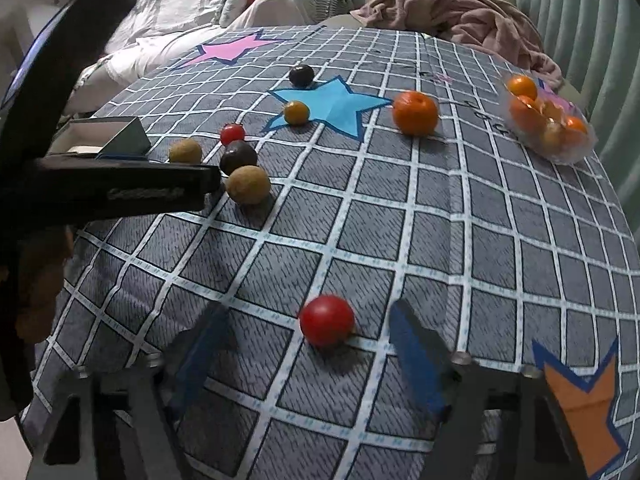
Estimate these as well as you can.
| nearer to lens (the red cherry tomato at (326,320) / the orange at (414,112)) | red cherry tomato |
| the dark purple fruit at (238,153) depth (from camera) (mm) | 172 |
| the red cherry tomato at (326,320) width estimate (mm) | 23 |
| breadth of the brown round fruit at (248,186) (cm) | 2.7 |
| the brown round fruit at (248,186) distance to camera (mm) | 153 |
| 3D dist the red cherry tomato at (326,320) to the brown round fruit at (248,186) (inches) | 3.5 |
